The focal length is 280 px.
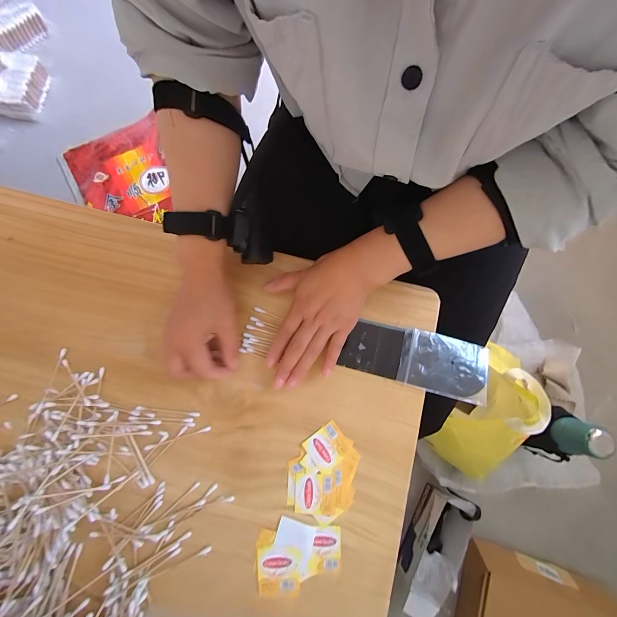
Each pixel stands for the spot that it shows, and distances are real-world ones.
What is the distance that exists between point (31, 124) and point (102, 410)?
1.322 metres

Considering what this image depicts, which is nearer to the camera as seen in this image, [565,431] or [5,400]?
[5,400]

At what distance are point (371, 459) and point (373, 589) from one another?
0.120 metres

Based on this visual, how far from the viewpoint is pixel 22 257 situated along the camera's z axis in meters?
0.366

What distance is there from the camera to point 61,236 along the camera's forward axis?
36.6 centimetres

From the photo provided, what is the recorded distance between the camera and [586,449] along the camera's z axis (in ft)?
1.863

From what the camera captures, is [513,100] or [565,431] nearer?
[513,100]

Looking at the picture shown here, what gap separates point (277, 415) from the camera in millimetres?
308

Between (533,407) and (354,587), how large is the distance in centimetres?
45.2

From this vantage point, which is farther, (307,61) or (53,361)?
(53,361)

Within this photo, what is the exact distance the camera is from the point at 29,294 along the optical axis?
0.356 metres

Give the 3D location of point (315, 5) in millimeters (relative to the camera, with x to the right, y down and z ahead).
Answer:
(4, -157, 143)

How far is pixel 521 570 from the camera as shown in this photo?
839 mm

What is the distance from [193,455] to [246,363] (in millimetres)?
112

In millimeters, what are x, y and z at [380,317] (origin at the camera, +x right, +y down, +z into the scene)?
(87, 11, 332)

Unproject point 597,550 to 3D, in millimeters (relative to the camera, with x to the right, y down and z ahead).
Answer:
(817, 683, 777)

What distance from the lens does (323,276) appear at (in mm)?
294

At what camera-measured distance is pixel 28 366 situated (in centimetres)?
32.5

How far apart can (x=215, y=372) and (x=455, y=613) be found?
98.8 cm

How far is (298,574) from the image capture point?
0.280 meters

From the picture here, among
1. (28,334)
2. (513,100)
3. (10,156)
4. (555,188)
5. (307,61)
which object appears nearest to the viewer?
(513,100)

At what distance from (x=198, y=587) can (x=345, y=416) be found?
8.82 inches

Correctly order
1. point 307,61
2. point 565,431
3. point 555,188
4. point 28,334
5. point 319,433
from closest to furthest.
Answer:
point 307,61 → point 555,188 → point 319,433 → point 28,334 → point 565,431
